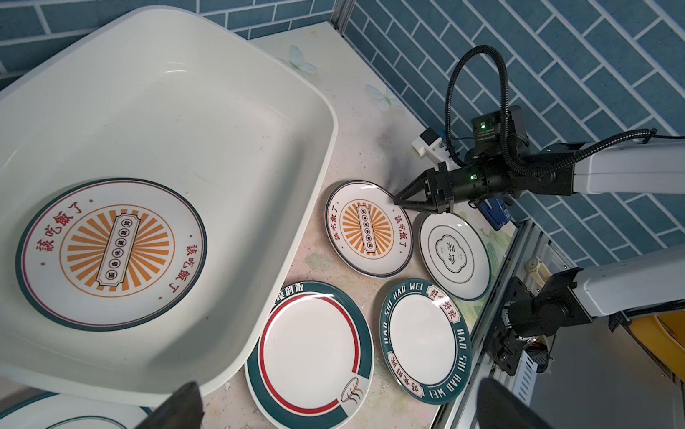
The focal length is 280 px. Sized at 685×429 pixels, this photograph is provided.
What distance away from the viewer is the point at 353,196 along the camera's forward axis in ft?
1.746

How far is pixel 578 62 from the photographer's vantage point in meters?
0.569

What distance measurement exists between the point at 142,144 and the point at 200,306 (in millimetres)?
235

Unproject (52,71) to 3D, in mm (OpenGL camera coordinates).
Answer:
(-322, 149, -315)

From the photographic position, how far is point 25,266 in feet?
0.905

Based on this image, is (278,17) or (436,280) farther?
(278,17)

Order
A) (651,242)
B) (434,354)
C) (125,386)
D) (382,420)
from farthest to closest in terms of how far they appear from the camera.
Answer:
(651,242) → (434,354) → (382,420) → (125,386)

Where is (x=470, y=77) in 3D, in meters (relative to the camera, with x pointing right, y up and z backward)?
(0.306, 0.302, -0.694)

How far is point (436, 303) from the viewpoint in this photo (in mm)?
505

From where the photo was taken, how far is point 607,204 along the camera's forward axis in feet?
2.103

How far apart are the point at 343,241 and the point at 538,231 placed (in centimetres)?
57.9

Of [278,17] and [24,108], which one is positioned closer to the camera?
[24,108]

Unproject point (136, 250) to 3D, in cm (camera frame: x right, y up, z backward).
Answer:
(-24.5, -4.0, -32.8)

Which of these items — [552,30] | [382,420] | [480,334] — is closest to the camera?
[382,420]

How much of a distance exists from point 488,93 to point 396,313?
1.775 ft

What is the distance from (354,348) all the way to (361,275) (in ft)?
0.361

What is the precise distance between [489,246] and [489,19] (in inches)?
17.96

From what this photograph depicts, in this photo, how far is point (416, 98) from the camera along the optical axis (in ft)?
2.618

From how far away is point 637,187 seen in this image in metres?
0.345

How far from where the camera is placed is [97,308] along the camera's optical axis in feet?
0.939

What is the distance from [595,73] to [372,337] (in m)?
0.625

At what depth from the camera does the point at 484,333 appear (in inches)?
20.61

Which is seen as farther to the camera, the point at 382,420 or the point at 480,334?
the point at 480,334
